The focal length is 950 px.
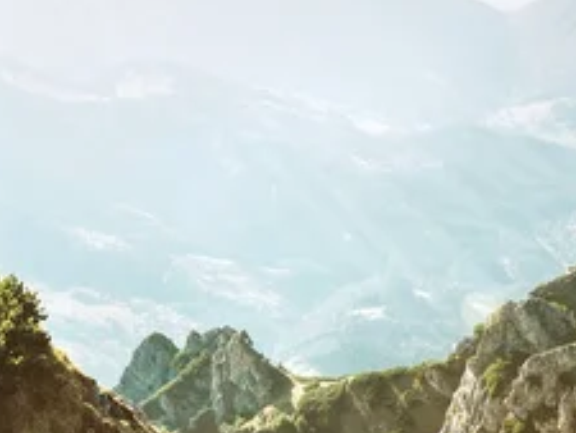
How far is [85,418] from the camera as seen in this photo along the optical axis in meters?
53.7

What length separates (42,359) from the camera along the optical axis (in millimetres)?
52078

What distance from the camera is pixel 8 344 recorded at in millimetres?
51363

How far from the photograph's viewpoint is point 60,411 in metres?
51.9

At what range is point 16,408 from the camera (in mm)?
49547

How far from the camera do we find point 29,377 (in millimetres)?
51259
